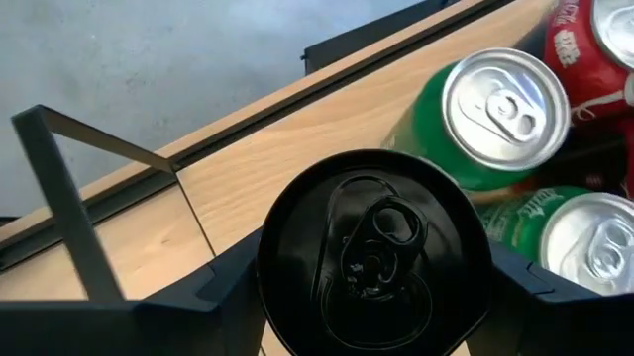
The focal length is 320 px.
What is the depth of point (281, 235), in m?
0.08
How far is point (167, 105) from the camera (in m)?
1.15
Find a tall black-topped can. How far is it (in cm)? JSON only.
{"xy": [374, 268], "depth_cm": 7.4}
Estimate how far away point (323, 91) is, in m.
0.27
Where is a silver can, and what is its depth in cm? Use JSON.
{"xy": [586, 247], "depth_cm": 13.0}
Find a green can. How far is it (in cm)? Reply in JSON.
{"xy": [516, 218], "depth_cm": 14.4}
